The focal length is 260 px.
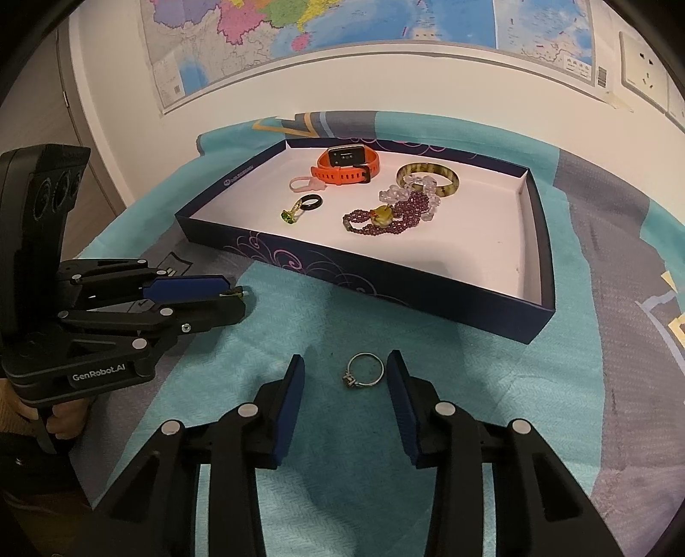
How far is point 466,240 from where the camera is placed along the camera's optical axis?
174mm

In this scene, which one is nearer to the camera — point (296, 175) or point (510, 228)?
point (510, 228)

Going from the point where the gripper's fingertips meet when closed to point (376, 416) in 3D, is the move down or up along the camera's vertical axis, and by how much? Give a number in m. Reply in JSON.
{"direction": "down", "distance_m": 0.018}

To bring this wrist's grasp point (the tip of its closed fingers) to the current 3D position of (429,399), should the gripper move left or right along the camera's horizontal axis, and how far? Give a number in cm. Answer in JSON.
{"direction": "right", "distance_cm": 2.8}

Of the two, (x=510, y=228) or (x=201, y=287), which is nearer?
(x=201, y=287)

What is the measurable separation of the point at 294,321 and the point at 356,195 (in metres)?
0.137

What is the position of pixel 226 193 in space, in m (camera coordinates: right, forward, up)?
(-0.126, 0.246, 0.111)

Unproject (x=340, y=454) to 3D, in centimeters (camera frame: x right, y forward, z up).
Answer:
(-0.2, 10.1, -6.9)

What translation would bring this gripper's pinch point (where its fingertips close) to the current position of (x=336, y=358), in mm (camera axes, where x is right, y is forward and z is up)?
(-5, 3, 5)

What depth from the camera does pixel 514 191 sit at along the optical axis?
0.210m

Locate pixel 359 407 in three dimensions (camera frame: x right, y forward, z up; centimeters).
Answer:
(0.7, 11.4, -5.1)

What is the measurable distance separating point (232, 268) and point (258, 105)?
38.3cm

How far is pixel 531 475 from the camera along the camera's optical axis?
1.69 inches

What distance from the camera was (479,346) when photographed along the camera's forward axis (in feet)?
0.404

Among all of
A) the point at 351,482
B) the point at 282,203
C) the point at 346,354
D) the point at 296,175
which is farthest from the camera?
the point at 296,175

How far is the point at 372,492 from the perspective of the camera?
0.288 ft

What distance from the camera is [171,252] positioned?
0.721 feet

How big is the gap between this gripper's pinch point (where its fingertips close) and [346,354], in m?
0.008

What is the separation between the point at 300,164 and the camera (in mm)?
293

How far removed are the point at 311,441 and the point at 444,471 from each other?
0.229 feet

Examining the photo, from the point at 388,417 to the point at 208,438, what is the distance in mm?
77

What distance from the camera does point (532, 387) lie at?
10.3 cm

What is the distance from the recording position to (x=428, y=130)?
0.279 metres

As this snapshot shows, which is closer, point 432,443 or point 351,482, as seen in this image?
point 432,443

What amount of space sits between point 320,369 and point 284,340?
0.028 m

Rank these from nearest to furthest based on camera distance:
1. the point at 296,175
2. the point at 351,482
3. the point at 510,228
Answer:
the point at 351,482, the point at 510,228, the point at 296,175

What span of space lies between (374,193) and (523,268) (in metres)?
0.144
